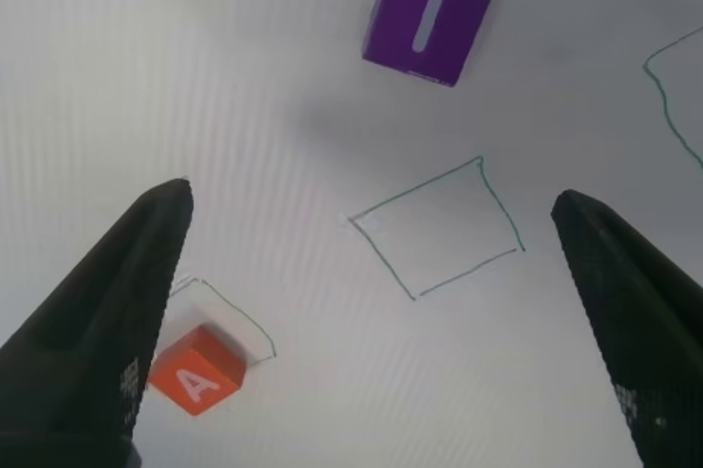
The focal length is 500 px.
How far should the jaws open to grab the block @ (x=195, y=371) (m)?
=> Around 0.033 metres.
